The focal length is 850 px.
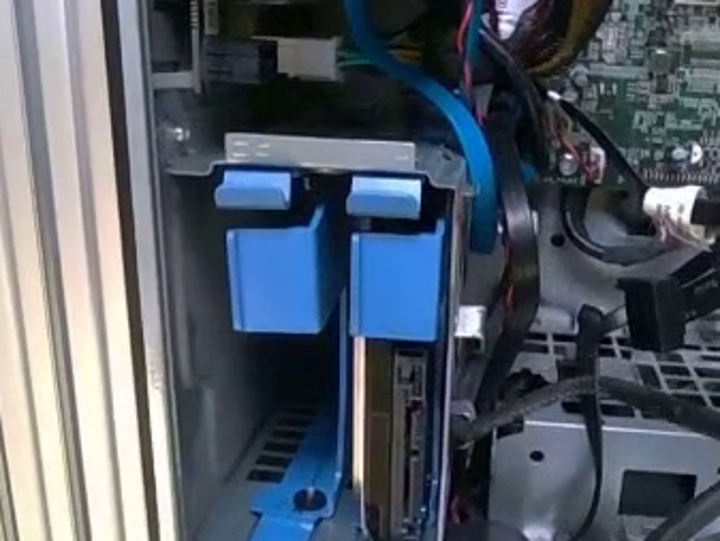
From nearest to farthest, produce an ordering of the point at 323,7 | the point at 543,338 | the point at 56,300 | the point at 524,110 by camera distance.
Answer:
the point at 524,110 → the point at 323,7 → the point at 543,338 → the point at 56,300

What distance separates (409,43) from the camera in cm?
26.0

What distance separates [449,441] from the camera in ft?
0.753

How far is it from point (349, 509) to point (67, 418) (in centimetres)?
21.1

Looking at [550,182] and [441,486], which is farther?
[550,182]

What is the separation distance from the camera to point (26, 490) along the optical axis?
427 mm

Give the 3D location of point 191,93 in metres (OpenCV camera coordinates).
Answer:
(-0.040, -0.042, 0.208)

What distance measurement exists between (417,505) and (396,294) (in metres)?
0.063

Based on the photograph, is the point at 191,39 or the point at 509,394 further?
the point at 509,394

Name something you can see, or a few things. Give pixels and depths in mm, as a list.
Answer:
- disk [409, 430]: 217 mm

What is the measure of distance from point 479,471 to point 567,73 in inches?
5.75

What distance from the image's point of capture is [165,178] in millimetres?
201

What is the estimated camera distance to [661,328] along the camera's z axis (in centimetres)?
15.5

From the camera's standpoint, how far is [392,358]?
8.36 inches

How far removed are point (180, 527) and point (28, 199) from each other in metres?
0.214

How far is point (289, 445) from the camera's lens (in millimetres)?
296

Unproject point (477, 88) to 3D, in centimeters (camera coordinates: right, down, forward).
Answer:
(3.4, -5.1, 24.2)

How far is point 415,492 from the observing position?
0.224 metres
